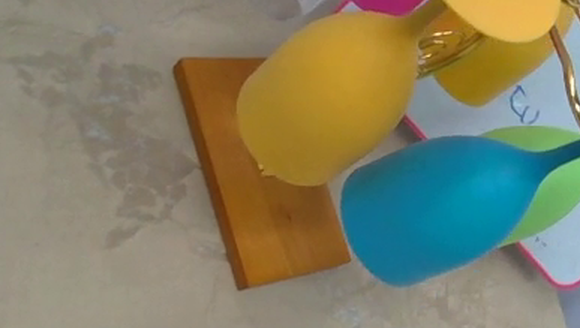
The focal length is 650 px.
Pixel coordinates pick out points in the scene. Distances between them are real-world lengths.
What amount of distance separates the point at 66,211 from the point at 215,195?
129 millimetres

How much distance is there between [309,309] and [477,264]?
254 mm

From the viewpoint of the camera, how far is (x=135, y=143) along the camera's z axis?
0.543 meters

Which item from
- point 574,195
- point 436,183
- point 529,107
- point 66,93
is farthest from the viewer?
point 529,107

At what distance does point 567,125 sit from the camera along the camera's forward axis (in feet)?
2.340

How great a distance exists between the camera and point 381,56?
1.074 feet

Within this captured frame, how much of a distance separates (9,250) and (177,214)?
5.57 inches

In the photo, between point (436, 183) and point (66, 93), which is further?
point (66, 93)

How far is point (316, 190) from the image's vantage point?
613mm

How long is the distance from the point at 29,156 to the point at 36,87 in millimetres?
61

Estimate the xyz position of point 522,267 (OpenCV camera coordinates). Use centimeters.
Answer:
(28.2, 12.8, 79.0)

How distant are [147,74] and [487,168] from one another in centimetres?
33.6

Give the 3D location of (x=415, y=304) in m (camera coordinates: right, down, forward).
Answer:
(0.129, 0.146, 0.660)

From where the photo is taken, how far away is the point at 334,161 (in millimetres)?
363

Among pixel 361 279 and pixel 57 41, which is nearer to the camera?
pixel 57 41

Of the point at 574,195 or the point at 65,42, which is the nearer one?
the point at 574,195

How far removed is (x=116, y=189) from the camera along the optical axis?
1.692 feet

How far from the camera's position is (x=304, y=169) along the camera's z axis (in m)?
0.370

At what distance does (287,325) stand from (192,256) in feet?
0.349

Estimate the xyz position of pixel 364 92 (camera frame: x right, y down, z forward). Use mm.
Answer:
(37, -35, 331)

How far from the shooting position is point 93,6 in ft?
1.879

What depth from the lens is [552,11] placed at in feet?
0.912

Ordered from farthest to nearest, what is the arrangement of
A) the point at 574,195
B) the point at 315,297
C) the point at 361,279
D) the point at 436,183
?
the point at 361,279 → the point at 315,297 → the point at 574,195 → the point at 436,183
